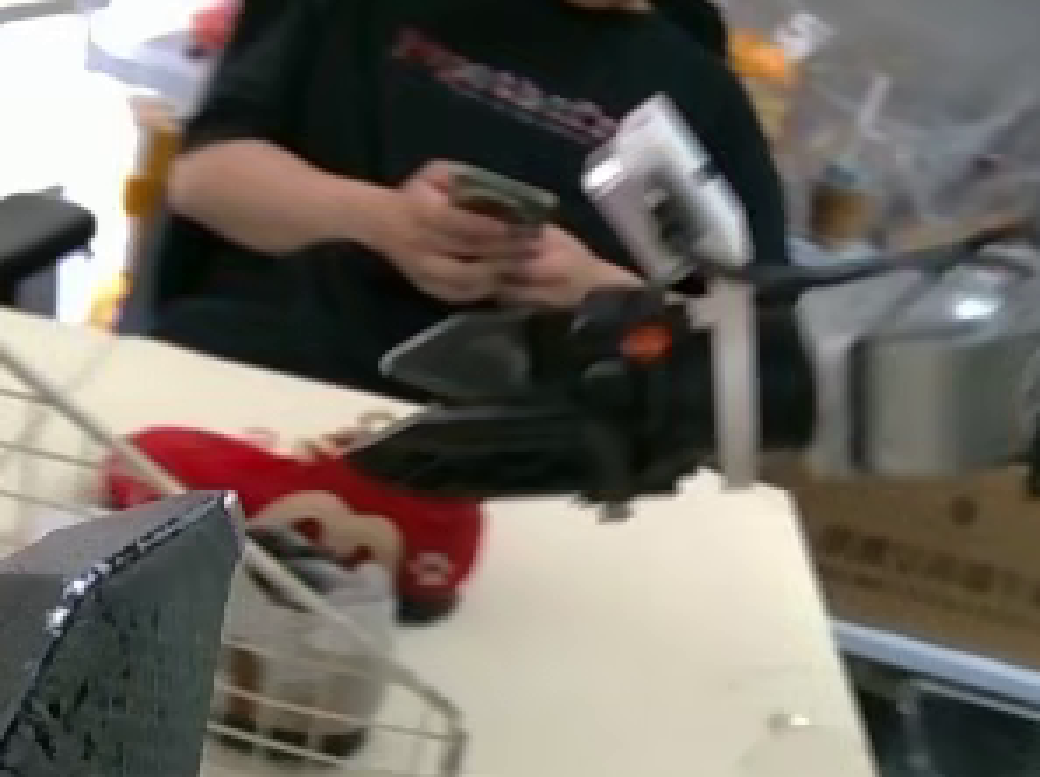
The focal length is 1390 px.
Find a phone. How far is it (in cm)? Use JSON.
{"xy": [502, 197], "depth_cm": 100.5}
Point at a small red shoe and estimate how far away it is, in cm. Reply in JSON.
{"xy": [306, 488], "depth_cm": 56.6}
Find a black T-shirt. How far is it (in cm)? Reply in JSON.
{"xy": [414, 57], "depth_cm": 122.2}
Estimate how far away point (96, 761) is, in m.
0.074
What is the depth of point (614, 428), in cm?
42.0
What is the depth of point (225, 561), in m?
0.099
